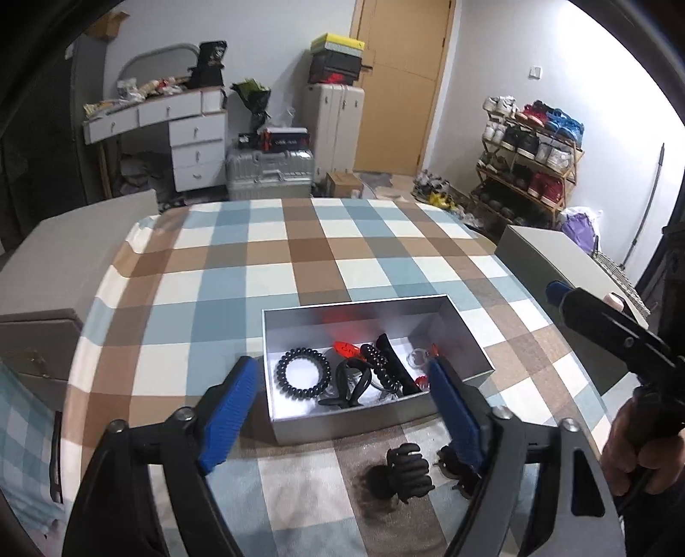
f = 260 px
As for the surface at (282,85) and the surface at (436,172), the farther away is the surface at (436,172).
As for the surface at (418,81) and the surface at (161,391), the farther away is the surface at (418,81).
As for the surface at (319,109) and the surface at (376,401), the farther away is the surface at (319,109).
